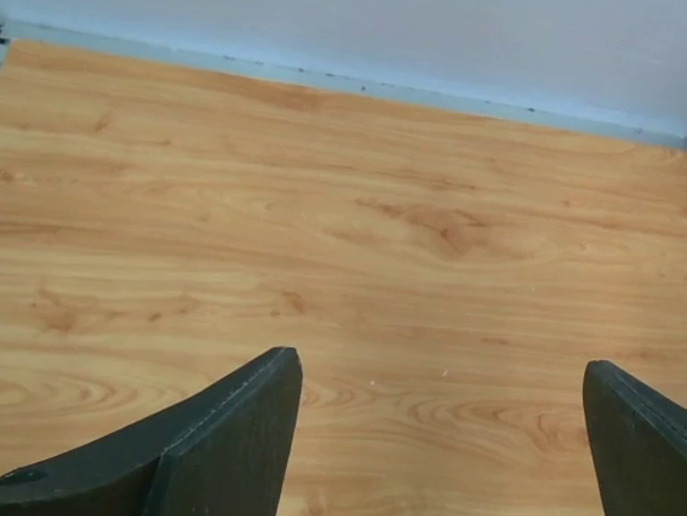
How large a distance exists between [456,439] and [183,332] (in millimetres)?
242

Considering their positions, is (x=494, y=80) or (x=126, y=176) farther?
(x=494, y=80)

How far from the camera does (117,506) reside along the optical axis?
0.072 metres

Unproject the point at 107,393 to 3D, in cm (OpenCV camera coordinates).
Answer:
(-17.8, 10.5, 50.1)

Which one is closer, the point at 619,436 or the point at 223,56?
the point at 619,436

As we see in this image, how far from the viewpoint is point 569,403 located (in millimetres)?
525

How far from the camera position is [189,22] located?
64.8cm

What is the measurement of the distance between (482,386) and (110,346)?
30.6 cm

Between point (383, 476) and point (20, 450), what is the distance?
0.871ft

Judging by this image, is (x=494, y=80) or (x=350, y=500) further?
(x=494, y=80)

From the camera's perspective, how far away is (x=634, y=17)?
573mm

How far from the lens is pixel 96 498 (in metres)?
0.069

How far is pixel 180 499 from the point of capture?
8.8 cm

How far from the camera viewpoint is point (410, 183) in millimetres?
616

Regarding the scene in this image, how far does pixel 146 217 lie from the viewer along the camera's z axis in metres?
0.572

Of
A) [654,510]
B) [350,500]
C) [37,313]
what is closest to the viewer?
[654,510]

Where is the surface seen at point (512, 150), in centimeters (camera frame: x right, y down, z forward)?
(18.1, -11.5, 64.8)

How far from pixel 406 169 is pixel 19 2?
15.72 inches

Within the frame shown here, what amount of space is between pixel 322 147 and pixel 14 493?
0.570 m

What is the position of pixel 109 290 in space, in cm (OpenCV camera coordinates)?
(-18.8, 2.8, 53.9)

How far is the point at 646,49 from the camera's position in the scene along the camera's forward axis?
0.603 metres

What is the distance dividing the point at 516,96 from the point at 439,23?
13.3cm

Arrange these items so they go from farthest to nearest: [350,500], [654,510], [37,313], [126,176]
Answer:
[126,176]
[37,313]
[350,500]
[654,510]
